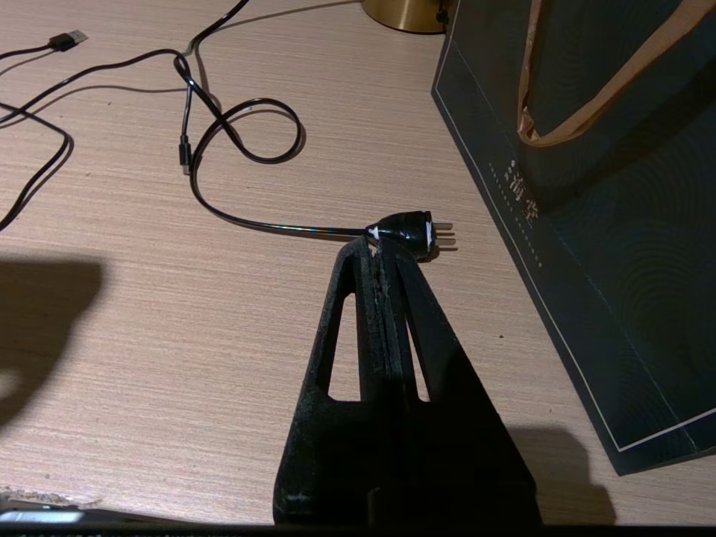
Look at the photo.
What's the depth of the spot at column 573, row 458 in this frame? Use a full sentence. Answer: From the viewpoint of this photo, the spot at column 573, row 458 is 275 millimeters away.
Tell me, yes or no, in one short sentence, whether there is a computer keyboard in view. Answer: No, there is no computer keyboard in view.
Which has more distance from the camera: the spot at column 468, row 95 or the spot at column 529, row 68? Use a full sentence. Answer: Between the spot at column 529, row 68 and the spot at column 468, row 95, the object deeper in the scene is the spot at column 468, row 95.
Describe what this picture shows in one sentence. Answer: A black gripper points at a black power plug on a light wood-grain surface, with black cables to the left, a dark bag with a brown ribbon handle to the right, and part of a gold-coloured object at the top.
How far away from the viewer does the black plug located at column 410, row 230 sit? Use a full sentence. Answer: The photo places the black plug located at column 410, row 230 at a depth of 326 millimeters.
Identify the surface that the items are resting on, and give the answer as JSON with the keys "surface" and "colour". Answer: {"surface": "wood-grain tabletop", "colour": "light brown"}
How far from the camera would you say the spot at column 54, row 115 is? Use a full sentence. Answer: The spot at column 54, row 115 is at a depth of 375 millimeters.
